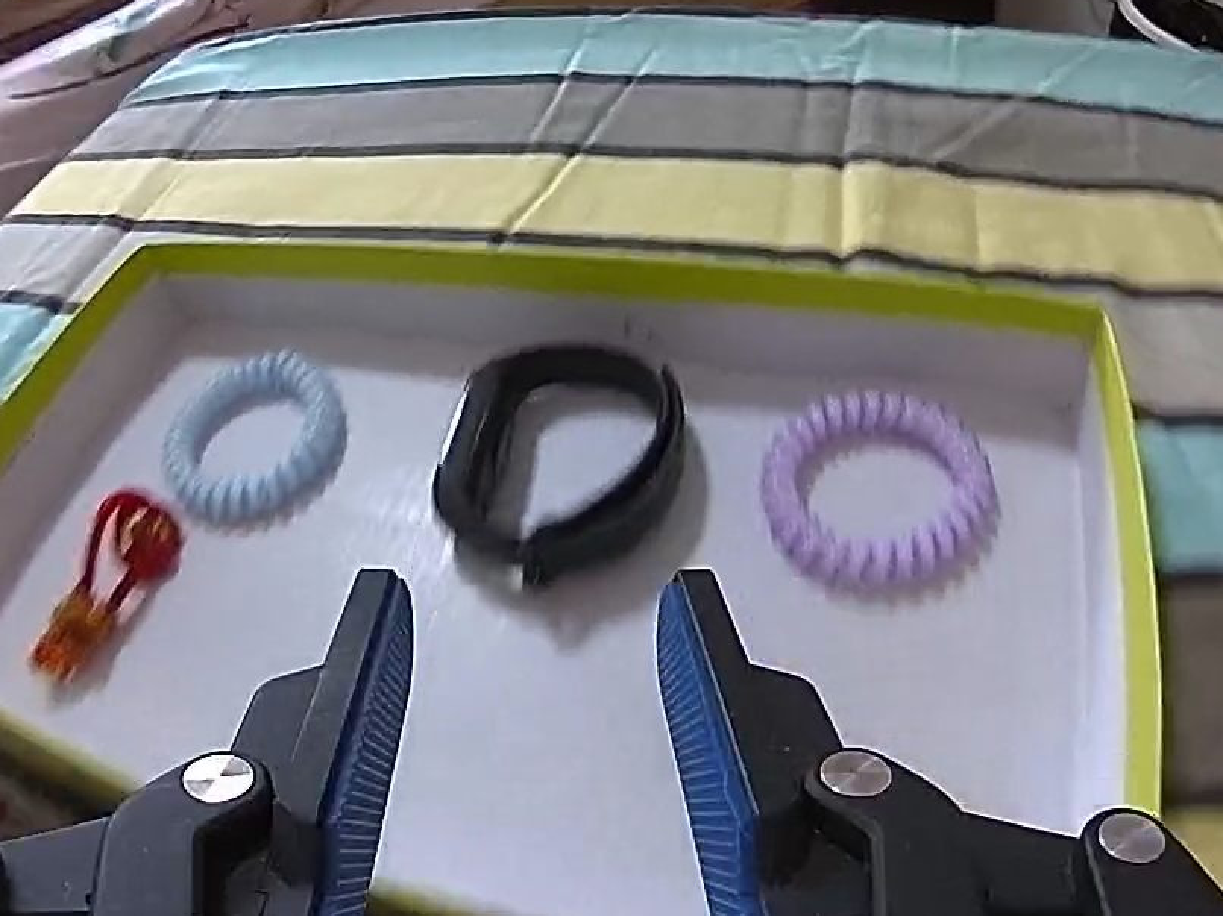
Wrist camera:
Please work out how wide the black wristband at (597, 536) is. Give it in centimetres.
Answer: 5.3
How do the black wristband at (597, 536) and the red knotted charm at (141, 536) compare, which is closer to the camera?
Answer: black wristband
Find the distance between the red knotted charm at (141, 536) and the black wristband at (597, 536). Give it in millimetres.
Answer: 118
